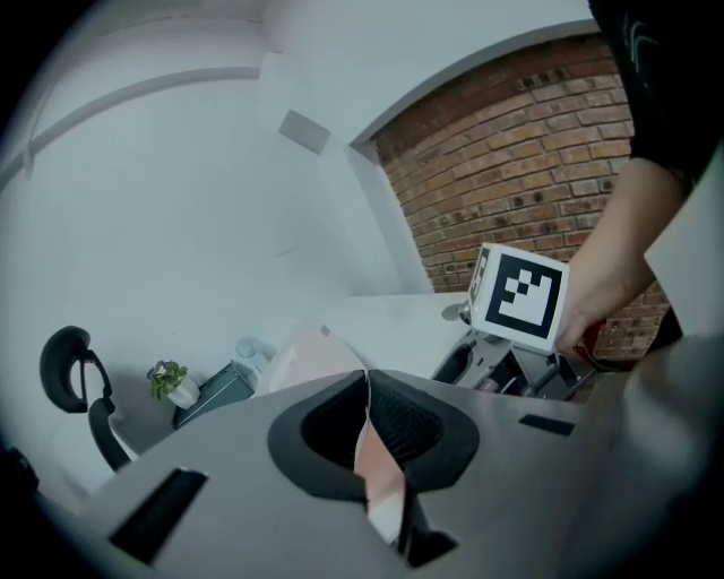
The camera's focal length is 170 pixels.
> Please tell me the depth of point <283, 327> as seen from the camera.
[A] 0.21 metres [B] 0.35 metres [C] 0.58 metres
C
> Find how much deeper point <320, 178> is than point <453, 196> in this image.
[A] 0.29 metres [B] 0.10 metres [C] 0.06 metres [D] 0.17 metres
B
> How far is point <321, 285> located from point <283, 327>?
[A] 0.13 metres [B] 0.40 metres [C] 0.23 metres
C
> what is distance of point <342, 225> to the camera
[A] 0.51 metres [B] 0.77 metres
B
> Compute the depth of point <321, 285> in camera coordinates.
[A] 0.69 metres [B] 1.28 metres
A
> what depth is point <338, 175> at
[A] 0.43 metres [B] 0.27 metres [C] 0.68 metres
C
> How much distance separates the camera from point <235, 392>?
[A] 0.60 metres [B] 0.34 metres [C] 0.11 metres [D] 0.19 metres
B
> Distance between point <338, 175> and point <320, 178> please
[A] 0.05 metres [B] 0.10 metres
B
